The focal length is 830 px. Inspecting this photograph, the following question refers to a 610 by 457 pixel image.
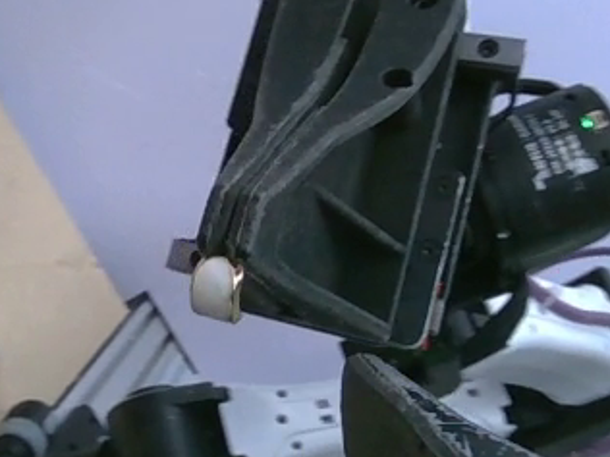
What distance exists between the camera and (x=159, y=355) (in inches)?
31.53

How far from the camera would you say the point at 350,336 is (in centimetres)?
21.3

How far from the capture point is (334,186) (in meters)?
0.205

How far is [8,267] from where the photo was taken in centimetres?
64.8

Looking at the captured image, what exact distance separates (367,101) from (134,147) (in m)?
0.608

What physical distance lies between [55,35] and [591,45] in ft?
1.553

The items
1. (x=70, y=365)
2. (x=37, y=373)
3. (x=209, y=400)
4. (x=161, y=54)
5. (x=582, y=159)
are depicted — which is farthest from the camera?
(x=161, y=54)

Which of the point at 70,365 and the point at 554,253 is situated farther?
the point at 70,365

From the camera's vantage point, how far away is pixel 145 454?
489 mm

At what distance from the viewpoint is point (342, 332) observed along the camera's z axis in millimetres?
209

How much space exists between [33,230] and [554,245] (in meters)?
0.512

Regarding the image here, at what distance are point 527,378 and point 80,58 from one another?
49.6cm

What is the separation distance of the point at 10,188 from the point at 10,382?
0.193 meters

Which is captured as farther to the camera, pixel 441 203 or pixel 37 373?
pixel 37 373

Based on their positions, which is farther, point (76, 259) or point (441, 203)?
point (76, 259)

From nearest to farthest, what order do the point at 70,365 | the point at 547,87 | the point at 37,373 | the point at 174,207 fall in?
the point at 547,87, the point at 37,373, the point at 70,365, the point at 174,207

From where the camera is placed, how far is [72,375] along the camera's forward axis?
0.665 m

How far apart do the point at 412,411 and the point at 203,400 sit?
417 millimetres

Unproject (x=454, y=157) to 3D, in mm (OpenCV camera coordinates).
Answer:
(41, -20, 246)

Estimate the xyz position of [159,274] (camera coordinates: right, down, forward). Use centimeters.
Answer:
(-14.9, 4.7, 82.3)

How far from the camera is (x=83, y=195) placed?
2.621 ft

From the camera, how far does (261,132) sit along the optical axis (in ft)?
0.597

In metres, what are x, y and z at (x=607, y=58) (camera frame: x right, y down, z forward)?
(0.251, -0.144, 0.747)
